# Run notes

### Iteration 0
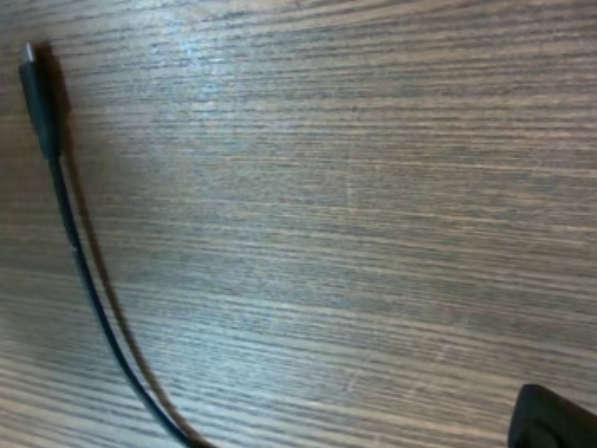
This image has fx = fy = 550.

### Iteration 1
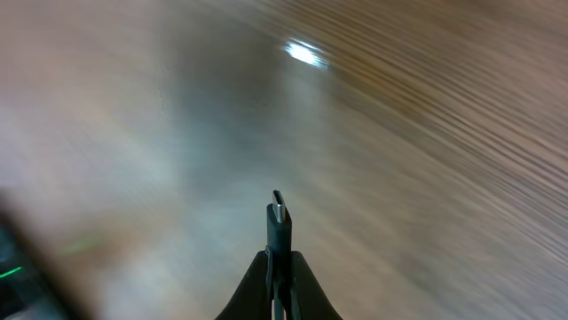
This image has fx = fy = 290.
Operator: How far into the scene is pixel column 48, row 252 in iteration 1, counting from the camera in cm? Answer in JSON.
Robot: {"estimate_cm": 40.6}
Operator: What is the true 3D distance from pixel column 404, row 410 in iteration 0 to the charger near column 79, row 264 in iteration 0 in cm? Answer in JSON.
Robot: {"estimate_cm": 12.7}
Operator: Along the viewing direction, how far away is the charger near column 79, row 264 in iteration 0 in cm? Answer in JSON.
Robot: {"estimate_cm": 20.2}
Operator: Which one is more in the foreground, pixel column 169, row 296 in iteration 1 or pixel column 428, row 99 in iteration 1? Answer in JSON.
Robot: {"estimate": "pixel column 428, row 99 in iteration 1"}
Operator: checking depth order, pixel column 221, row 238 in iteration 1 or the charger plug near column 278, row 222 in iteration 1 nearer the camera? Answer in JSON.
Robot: {"estimate": "charger plug near column 278, row 222 in iteration 1"}
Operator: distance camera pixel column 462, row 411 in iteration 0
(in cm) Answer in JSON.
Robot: {"estimate_cm": 16.8}
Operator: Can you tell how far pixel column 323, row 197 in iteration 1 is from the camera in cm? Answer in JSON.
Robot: {"estimate_cm": 19.5}
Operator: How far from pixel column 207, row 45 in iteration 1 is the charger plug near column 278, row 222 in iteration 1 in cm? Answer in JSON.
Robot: {"estimate_cm": 19.0}
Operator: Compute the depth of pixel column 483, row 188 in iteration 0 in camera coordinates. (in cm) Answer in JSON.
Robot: {"estimate_cm": 14.5}
